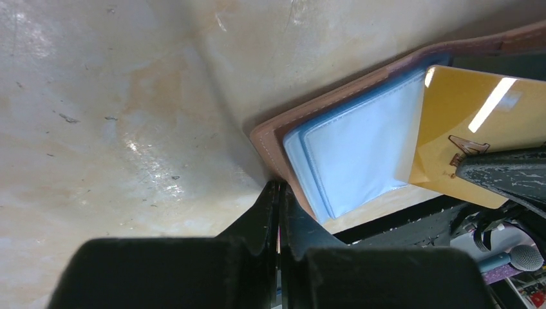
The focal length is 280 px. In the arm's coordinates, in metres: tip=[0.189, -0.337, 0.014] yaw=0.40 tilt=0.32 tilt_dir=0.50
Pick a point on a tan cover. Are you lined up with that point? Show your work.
Tan cover: pixel (522, 40)
Spot straight below the gripper: (275, 186)
Gap right in the picture ≈ 0.097 m
Gap up in the picture ≈ 0.074 m
Picture right, in the arm's axes = (cos(yaw), sin(yaw)) = (cos(0.40), sin(0.40)) = (0.921, 0.389)
Picture up, in the arm's axes = (-sin(yaw), cos(yaw)) = (-0.389, 0.921)
Move = gap right × picture right + gap up × picture up = 0.097 × (0.921, 0.389) + 0.074 × (-0.389, 0.921) = (0.061, 0.106) m
Goal = tip + move = (0.189, -0.337) + (0.061, 0.106) = (0.250, -0.231) m
Length of the move = √(0.061² + 0.106²) = 0.122 m
Lined up (within 0.02 m)? 0.122 ≥ 0.02, so no
